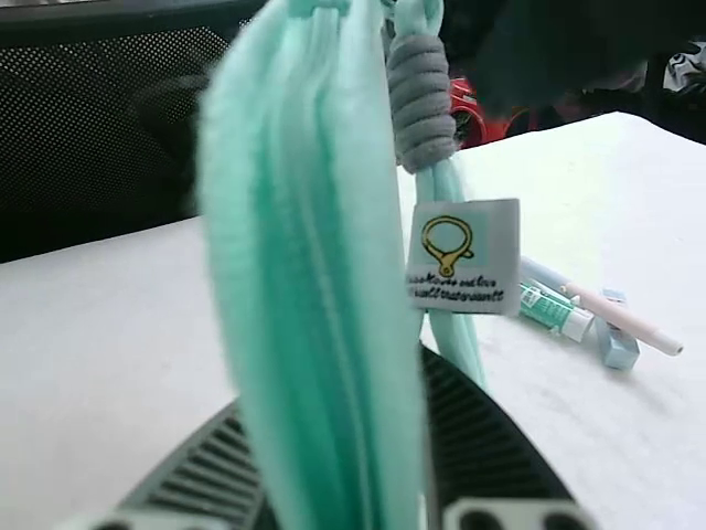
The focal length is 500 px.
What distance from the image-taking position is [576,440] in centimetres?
26.5

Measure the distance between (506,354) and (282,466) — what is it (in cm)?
22.8

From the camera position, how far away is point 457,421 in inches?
5.38

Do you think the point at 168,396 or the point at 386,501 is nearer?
the point at 386,501

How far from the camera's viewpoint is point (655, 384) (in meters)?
0.289

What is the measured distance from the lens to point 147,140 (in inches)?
20.64

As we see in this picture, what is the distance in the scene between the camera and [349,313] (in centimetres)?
12.2

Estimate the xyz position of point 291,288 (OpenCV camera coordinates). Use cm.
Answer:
(-1.5, 0.5, 12.4)

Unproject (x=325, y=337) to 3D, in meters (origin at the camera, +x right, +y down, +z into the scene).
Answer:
(-0.007, 0.017, 0.121)

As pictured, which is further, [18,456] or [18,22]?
[18,22]

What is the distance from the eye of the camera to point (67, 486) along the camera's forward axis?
0.788 ft

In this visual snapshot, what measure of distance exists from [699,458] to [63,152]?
56.3 centimetres

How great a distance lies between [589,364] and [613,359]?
1.4 centimetres

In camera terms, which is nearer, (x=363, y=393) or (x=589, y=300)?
(x=363, y=393)

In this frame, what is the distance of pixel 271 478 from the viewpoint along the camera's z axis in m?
0.117

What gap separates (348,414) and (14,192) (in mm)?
522

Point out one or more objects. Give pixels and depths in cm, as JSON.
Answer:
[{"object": "mint pouch", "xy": [309, 276], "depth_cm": 12.3}]

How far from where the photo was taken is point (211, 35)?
0.493 meters
